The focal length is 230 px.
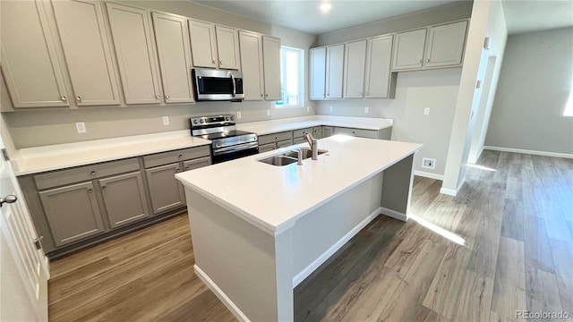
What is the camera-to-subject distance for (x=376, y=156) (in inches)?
81.7

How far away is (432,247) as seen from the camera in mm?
2229

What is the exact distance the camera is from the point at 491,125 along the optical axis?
5.87 metres

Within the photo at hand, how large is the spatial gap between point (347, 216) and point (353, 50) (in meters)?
3.28

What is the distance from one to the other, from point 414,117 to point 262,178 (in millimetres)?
3579

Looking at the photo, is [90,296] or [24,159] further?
[24,159]

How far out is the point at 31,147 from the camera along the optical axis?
2250mm

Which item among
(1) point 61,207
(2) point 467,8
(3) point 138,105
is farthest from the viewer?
(2) point 467,8

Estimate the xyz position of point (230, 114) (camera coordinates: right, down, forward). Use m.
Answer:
(-0.90, -0.74, 3.72)

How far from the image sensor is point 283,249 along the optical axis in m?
1.17

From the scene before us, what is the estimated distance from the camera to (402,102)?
4133mm

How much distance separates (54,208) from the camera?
6.68ft

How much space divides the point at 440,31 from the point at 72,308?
5.04 meters

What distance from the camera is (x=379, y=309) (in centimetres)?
159

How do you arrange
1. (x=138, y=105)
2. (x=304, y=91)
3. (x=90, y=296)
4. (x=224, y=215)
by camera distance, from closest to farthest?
(x=224, y=215)
(x=90, y=296)
(x=138, y=105)
(x=304, y=91)

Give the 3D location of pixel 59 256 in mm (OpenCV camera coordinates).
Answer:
(-2136, 897, 2170)

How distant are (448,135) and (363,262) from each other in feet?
9.69

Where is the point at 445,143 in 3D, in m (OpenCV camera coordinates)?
(2.65, -0.29, 3.85)

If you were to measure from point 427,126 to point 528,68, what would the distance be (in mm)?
3554

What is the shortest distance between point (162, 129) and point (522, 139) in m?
7.73

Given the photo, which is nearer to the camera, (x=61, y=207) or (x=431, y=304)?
(x=431, y=304)

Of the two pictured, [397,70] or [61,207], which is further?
[397,70]

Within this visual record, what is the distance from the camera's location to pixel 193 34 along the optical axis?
292 cm
